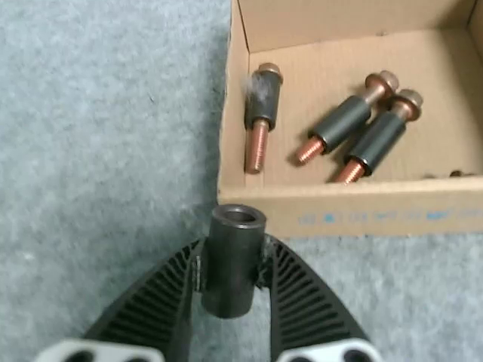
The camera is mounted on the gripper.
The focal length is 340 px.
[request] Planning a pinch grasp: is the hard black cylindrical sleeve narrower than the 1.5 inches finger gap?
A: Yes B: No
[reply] A
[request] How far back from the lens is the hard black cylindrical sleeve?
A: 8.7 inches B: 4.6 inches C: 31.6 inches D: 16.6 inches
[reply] B
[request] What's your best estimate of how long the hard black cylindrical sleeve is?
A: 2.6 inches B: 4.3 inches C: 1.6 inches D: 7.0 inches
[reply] C
